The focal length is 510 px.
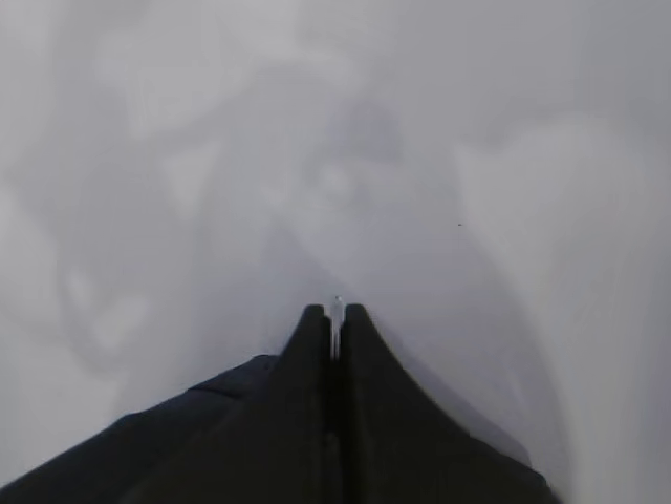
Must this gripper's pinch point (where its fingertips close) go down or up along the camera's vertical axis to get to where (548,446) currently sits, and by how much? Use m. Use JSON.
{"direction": "down", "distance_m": 0.055}

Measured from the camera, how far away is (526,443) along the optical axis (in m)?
0.20

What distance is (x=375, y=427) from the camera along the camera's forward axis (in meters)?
0.07

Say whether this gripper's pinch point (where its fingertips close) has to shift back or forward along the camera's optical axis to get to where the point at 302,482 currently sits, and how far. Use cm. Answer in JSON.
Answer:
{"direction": "back", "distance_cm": 6.3}

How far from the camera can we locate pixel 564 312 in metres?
0.20

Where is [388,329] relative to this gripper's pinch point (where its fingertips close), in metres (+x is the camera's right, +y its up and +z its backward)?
(0.023, -0.016, -0.103)

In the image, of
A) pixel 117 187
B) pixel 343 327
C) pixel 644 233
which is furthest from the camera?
pixel 117 187

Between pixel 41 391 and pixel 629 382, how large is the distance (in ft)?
1.00

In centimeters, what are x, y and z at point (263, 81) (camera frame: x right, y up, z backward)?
(-3.8, 7.8, -26.5)

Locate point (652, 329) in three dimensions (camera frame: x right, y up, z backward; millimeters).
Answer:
(113, -34, -186)

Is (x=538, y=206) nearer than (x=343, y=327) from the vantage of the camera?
No

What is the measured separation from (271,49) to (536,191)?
0.490 ft

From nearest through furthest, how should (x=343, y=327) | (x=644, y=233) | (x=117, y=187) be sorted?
(x=343, y=327)
(x=644, y=233)
(x=117, y=187)

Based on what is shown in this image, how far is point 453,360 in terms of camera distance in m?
0.21

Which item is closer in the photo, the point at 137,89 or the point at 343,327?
the point at 343,327

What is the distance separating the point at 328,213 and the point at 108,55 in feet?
0.58

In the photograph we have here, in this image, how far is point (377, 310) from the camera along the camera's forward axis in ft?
0.74

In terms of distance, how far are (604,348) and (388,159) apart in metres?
0.12

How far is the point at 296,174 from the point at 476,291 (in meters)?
0.10

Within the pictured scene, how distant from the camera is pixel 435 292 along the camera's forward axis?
218mm

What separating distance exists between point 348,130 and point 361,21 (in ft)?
0.17

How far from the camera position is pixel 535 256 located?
0.669 ft

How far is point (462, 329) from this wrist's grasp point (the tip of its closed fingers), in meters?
0.11

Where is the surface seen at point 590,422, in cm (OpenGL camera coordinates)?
(9.3, -7.0, -19.1)

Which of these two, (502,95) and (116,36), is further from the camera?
(116,36)

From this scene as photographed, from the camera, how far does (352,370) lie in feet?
0.29

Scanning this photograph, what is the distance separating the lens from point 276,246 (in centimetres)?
25.1
